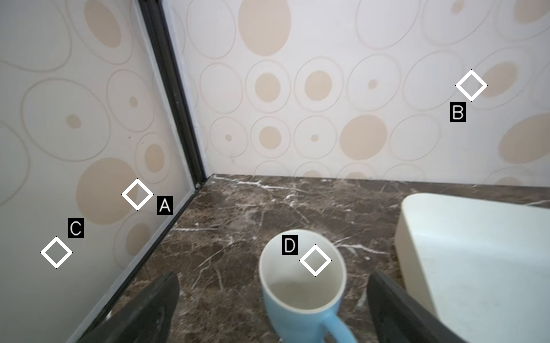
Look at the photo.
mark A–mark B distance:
0.691 m.
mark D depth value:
0.224 m.
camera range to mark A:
0.381 m.
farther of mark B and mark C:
Mark B.
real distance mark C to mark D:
0.341 m.
